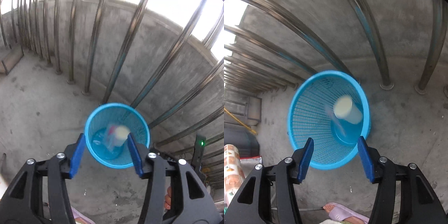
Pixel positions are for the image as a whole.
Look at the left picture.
What distance is pixel x=96, y=22 from the camera at, in centimeters?
30.3

which is deeper pixel x=108, y=184 or pixel x=148, y=114
pixel x=148, y=114

is pixel x=61, y=96 closer than 30 cm to the camera
(yes/no)
no

What's the depth of pixel x=70, y=87 in this frame, in centimeters?
67.7

What's the range from the camera to pixel x=185, y=113, in centimeters?
50.6

